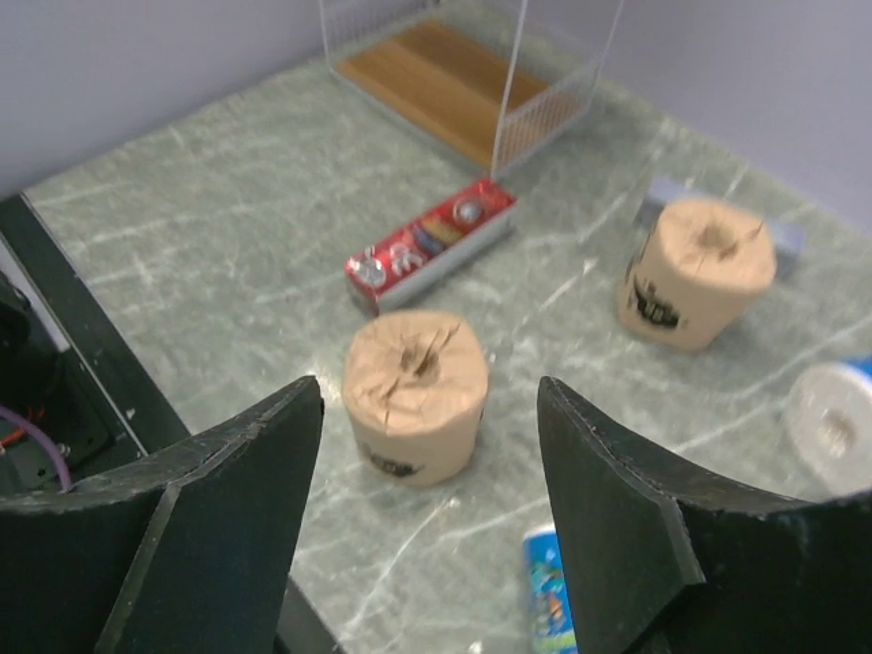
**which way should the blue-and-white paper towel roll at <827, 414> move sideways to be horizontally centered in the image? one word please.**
left

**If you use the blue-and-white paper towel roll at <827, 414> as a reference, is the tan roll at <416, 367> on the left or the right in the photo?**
left

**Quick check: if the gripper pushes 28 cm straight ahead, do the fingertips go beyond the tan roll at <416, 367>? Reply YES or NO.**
YES

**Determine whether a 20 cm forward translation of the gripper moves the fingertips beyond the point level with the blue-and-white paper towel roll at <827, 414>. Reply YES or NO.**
YES

